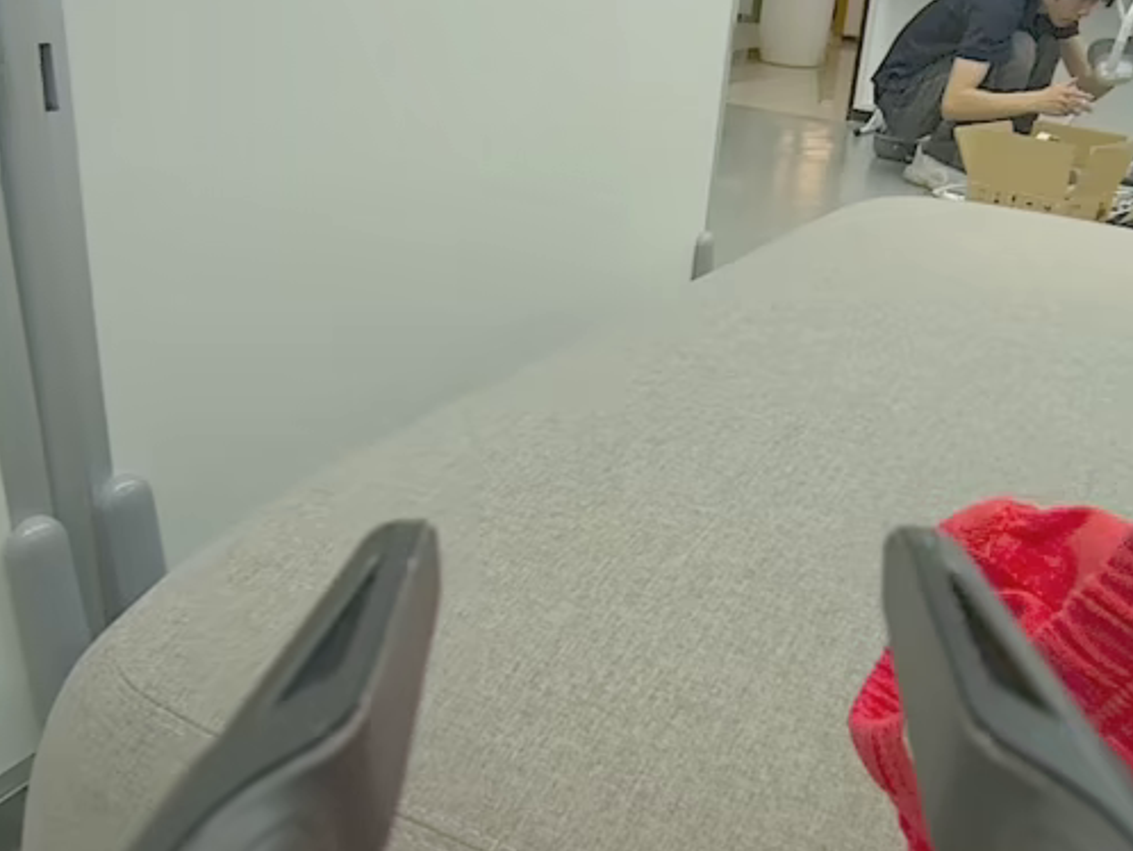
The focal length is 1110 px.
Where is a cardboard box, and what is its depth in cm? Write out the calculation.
Position in the image: (1045, 169)
Edge pixels: (964, 152), (1123, 178)
Span in pixels = √((1123 − 964)² + (178 − 152)²) = 161 px
Actual span ≈ 33.6 cm
Distance from the camera = focal length × actual span ÷ span in pixels = 1110 × 33.6 ÷ 161 = 231.7 cm
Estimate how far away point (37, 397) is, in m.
0.636
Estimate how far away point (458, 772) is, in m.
0.345
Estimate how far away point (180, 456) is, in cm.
74.8
